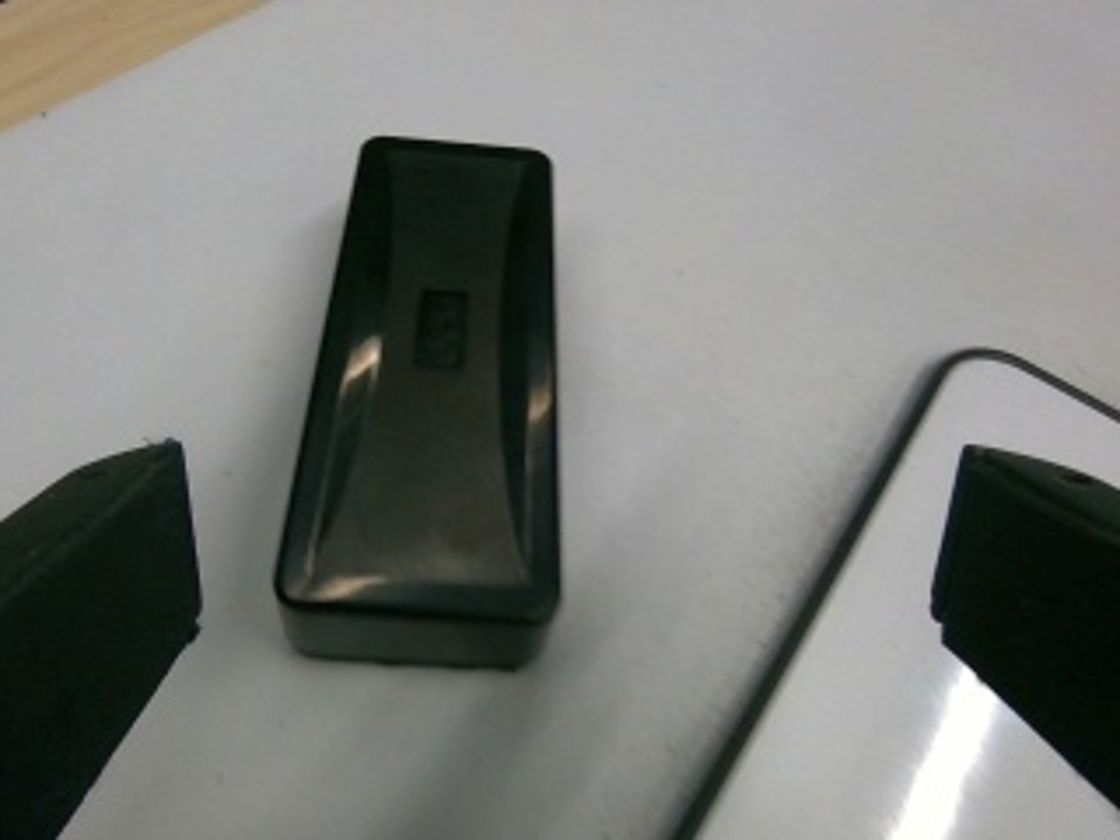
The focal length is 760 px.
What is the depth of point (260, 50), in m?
0.251
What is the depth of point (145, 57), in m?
0.250
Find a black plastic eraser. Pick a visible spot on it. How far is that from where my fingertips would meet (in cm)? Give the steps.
Where the fingertips would meet: at (562, 470), depth ≈ 11.4 cm
Black plastic eraser: at (418, 568), depth ≈ 13.1 cm
Ahead = object depth - fingertip depth = 13.1 - 11.4 = 1.7 cm
Right of the fingertips ≈ -2.3 cm
Down from the fingertips ≈ 1.8 cm
Total distance = sqrt(ahead^2 + right^2 + down^2) = sqrt(1.7^2 + (-2.3)^2 + 1.8^2) = 3.4 cm
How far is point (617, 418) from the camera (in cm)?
18.6
